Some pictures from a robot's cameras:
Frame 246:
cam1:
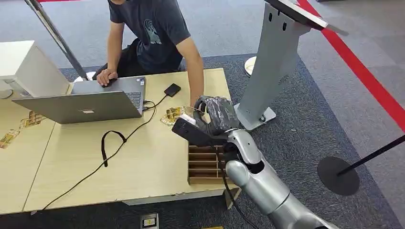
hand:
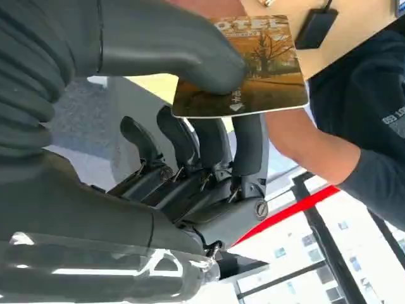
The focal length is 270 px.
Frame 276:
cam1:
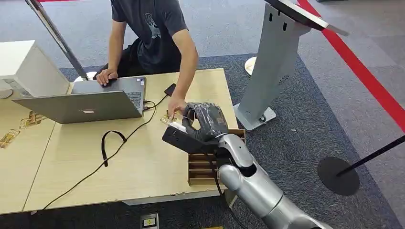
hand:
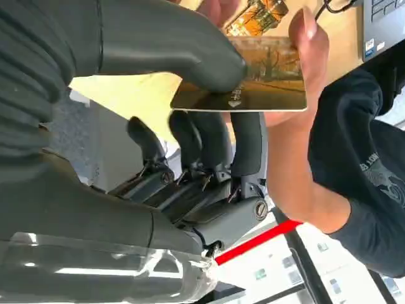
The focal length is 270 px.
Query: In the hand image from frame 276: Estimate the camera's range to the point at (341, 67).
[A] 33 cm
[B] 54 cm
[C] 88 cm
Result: [B] 54 cm
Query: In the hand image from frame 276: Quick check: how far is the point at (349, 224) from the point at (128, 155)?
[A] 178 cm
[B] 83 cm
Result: [B] 83 cm
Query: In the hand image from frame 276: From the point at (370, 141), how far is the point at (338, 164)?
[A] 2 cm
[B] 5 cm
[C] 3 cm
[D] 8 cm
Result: [D] 8 cm
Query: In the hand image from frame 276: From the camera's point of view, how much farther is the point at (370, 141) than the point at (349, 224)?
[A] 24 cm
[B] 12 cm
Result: [B] 12 cm
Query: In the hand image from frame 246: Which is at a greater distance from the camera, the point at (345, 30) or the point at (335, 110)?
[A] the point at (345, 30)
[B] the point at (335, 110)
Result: [B] the point at (335, 110)
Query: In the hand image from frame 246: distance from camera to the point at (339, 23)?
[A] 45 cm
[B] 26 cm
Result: [A] 45 cm
